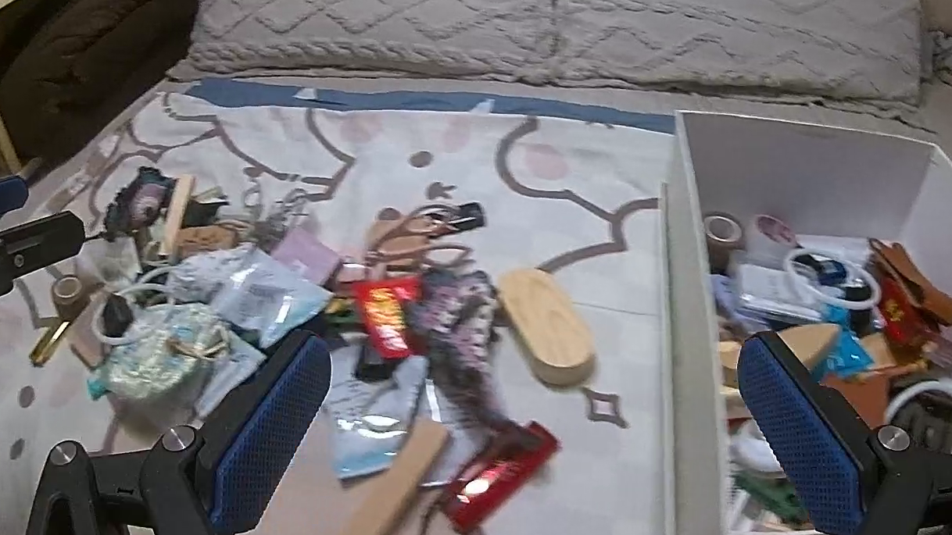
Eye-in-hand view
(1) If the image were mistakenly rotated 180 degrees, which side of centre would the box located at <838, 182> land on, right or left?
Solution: Left
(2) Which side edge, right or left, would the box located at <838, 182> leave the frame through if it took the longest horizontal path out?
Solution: Left
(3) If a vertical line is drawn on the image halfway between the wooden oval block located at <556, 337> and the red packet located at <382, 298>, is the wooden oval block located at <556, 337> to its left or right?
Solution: Right
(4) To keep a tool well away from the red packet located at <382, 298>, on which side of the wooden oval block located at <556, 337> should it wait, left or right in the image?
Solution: Right
